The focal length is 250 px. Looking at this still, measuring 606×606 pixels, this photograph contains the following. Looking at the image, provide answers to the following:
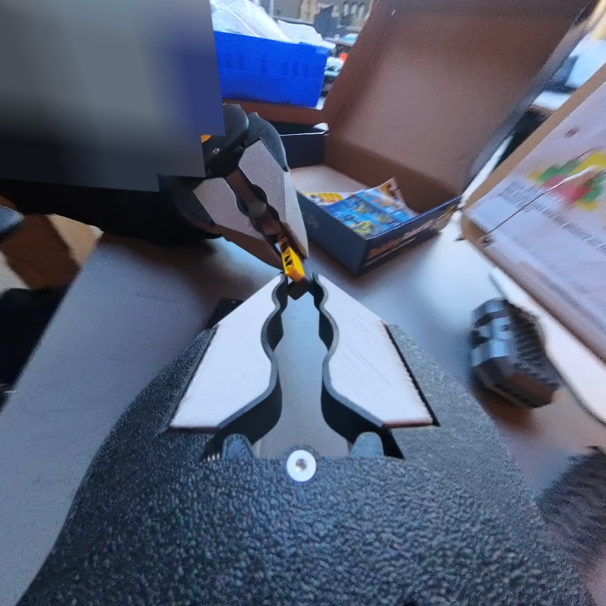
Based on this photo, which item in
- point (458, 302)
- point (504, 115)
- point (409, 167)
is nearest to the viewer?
point (458, 302)

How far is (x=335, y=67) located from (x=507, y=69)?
20.23 inches

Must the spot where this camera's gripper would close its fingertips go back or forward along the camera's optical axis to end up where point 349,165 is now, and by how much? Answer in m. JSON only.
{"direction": "forward", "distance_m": 0.370}

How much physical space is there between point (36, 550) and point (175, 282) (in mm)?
214

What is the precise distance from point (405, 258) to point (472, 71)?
1.015 feet

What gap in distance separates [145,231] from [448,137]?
0.468 meters

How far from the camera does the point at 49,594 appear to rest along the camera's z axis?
3.9 cm

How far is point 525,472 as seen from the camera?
0.193m

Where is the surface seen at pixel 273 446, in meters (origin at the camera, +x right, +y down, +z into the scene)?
(-0.022, 0.104, 0.185)

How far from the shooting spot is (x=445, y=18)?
409 millimetres

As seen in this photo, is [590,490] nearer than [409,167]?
Yes

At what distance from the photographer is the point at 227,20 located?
0.512 metres

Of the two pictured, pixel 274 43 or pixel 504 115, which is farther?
pixel 274 43

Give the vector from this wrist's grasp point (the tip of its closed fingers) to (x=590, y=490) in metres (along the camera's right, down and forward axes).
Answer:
(0.205, 0.147, 0.029)

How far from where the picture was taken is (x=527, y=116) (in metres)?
1.533

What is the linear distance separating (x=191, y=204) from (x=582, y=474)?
351 mm

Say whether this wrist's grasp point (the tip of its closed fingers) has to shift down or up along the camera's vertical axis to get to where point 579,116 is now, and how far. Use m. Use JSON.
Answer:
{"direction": "up", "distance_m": 0.164}

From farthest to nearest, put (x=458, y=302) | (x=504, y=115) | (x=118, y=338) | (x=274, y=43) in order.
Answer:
(x=274, y=43) > (x=504, y=115) > (x=458, y=302) > (x=118, y=338)

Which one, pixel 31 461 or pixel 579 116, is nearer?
pixel 31 461

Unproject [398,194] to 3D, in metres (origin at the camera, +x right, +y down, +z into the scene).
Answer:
(0.175, -0.198, 0.465)

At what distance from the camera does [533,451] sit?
0.673 ft

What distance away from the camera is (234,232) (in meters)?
0.175

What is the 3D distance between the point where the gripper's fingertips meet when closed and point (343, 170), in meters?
0.479

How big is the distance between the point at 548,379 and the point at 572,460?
66 mm

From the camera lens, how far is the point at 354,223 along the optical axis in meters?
0.397

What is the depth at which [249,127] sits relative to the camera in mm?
197

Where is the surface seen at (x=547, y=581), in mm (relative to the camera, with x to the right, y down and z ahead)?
(39, 44, 40)
